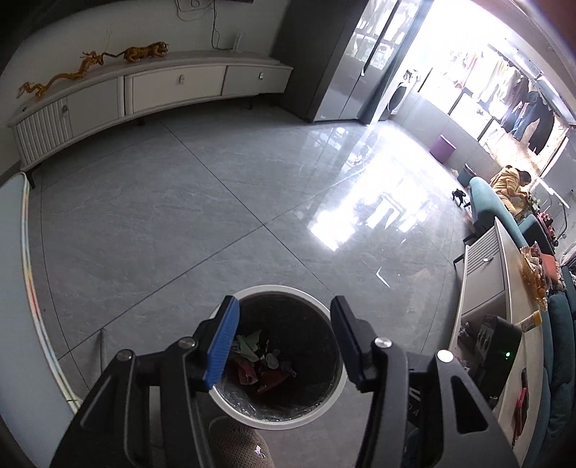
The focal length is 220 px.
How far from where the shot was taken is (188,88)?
0.919m

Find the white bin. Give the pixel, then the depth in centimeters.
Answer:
(324, 410), 27.5 centimeters

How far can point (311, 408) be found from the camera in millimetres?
293

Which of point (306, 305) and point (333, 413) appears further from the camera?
point (333, 413)

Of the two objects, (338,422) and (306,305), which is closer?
(306,305)

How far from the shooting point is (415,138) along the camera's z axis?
287.5 cm

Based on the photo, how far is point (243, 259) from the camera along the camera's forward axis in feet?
2.317

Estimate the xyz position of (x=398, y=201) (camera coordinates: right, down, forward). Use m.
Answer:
(0.737, -0.271, 1.287)

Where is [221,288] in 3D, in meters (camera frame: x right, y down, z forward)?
(-0.186, 0.135, 0.626)

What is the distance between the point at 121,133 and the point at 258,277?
3.653 feet

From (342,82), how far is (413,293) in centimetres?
150.7

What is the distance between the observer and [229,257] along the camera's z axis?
693 millimetres

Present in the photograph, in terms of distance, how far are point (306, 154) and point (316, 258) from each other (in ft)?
2.301

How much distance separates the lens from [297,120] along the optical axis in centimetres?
149.9

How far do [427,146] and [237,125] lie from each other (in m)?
3.199

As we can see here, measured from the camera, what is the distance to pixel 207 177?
869mm

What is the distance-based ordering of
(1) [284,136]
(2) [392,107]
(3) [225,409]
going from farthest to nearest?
(2) [392,107]
(1) [284,136]
(3) [225,409]

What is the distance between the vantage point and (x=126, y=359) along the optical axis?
0.195 ft
